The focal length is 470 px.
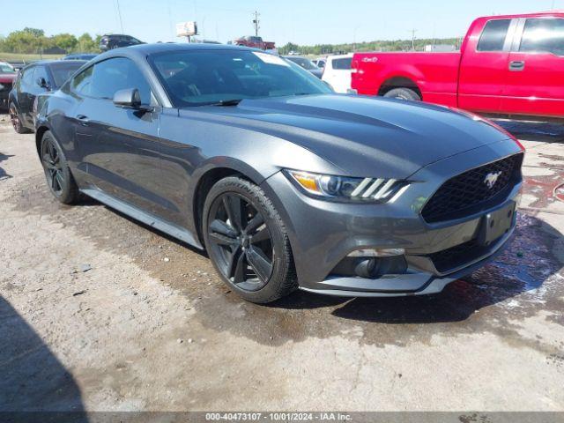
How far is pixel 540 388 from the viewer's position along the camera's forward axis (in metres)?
2.07

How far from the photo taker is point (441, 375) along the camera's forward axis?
2.18m

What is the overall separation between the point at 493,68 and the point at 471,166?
5.90 m

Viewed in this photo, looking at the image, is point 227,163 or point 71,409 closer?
point 71,409

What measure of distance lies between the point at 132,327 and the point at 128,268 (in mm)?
857

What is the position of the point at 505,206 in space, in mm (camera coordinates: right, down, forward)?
(1261, -27, 2646)

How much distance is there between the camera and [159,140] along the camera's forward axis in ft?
10.4

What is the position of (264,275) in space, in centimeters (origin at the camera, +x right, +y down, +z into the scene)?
(-10, 36, 267)

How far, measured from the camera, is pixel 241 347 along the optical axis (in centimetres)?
246

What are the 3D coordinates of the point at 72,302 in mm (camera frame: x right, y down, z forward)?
(-1343, 585, 3008)

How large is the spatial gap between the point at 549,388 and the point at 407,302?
0.88 metres

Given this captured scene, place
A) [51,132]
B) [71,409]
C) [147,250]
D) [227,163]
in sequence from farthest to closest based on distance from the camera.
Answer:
[51,132]
[147,250]
[227,163]
[71,409]

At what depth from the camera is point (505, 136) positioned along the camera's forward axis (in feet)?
9.49

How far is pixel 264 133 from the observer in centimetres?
258

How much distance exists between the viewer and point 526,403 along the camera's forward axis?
1993mm

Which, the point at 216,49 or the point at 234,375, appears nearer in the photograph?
the point at 234,375

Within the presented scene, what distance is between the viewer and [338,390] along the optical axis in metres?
2.12

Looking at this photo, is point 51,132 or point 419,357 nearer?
point 419,357

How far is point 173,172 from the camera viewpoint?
122 inches

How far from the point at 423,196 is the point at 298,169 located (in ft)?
2.04

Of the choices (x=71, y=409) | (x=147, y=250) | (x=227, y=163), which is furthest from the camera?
(x=147, y=250)

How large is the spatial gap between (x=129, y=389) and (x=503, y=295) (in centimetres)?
220

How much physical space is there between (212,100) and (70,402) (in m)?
2.08
